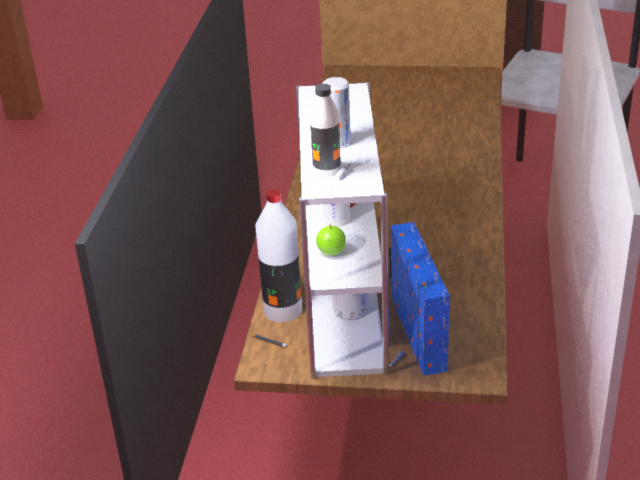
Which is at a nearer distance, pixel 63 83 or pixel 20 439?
pixel 20 439

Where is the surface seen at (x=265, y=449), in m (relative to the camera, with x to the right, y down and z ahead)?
(-0.149, 0.572, 2.911)

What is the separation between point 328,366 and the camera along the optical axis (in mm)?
2226

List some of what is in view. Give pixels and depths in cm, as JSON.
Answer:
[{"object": "box", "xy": [420, 298], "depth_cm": 213.4}]

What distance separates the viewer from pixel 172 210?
105.55 inches

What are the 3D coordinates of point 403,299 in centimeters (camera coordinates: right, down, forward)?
(18.1, 12.9, 230.4)

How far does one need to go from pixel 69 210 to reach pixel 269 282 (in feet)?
6.10

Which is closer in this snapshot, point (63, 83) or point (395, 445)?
point (395, 445)

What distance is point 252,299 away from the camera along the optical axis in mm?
3475

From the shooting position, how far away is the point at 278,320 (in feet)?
7.80

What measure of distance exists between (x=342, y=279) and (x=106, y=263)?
49.1 centimetres

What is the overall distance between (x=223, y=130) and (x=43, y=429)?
1.02m

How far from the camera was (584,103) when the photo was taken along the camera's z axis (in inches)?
106.50

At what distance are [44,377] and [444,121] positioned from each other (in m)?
1.42

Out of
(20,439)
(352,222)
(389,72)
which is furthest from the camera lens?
(389,72)

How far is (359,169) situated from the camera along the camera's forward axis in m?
2.06

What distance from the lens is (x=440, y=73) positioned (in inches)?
133.82

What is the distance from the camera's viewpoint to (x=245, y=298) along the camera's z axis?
137.05 inches
